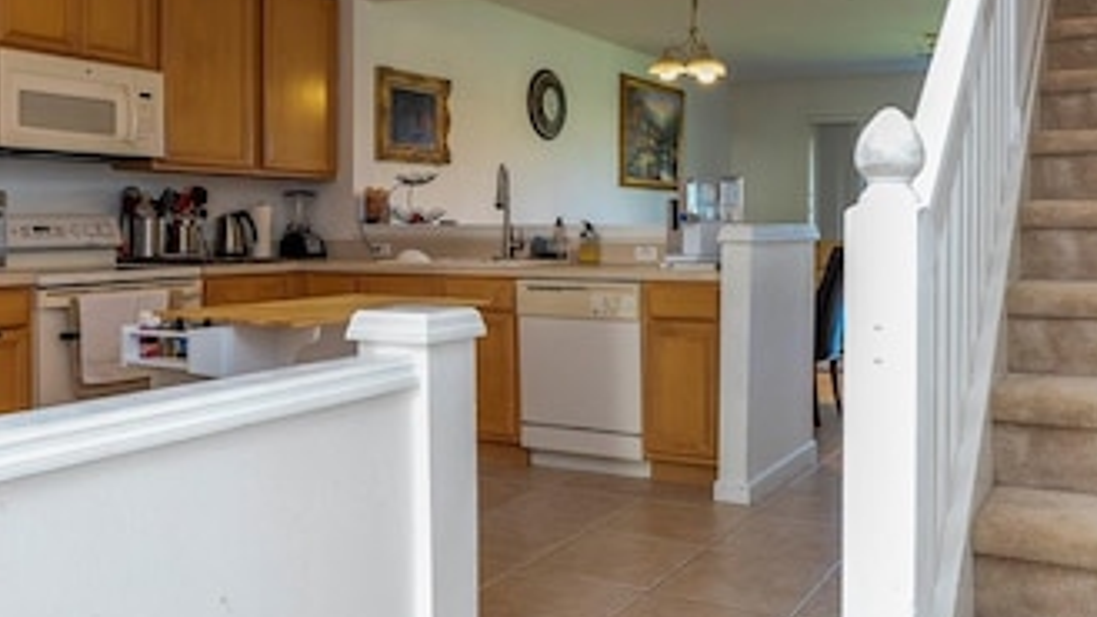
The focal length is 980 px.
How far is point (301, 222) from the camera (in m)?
5.25
